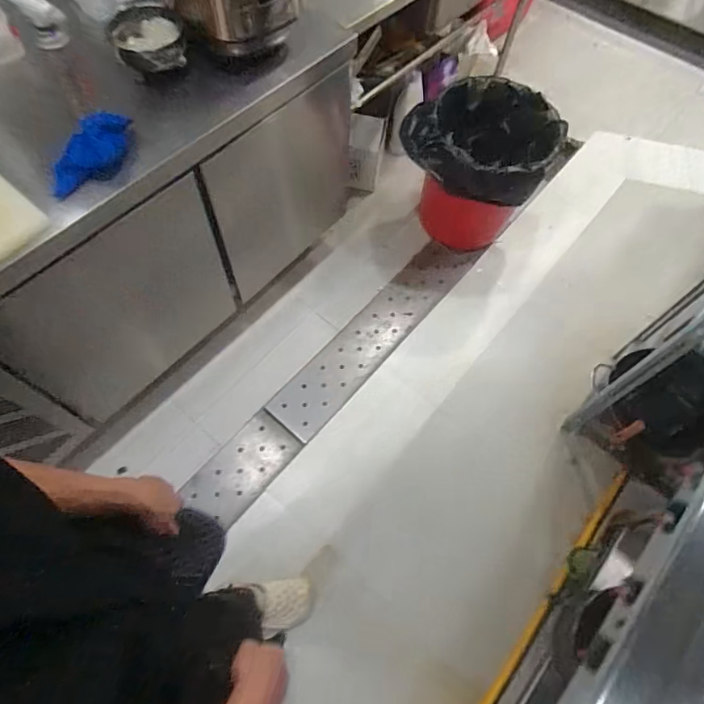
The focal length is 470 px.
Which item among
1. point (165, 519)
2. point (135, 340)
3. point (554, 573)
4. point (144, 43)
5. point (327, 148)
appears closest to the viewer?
point (165, 519)

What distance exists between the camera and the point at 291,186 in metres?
2.202

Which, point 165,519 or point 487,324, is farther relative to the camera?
point 487,324

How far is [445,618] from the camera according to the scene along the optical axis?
1278 millimetres

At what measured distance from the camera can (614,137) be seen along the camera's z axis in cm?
227.4

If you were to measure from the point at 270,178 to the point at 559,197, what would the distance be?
4.306 ft

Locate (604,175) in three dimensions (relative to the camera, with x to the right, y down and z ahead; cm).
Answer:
(116.1, -81.1, 215.9)

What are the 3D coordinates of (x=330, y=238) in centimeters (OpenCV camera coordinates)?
(-9.1, -48.2, 199.4)

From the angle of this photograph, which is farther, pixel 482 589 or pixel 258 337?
pixel 258 337

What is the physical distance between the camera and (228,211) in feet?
7.640

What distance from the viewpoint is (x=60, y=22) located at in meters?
0.911

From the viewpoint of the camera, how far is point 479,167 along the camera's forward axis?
1573mm

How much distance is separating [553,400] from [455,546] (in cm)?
63.6

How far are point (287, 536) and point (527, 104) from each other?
5.457ft

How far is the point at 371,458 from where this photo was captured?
1.646 metres

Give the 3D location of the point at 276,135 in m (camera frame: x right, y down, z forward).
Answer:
(-0.326, -0.935, 2.025)

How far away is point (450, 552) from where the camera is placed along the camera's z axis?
56.87 inches

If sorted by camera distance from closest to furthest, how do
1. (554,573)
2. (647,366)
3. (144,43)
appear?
(144,43), (647,366), (554,573)

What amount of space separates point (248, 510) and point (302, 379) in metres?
0.479

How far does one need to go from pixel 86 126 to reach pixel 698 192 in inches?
94.02

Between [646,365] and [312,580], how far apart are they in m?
1.071

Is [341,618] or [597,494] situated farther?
[597,494]

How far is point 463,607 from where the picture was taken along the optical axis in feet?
4.275
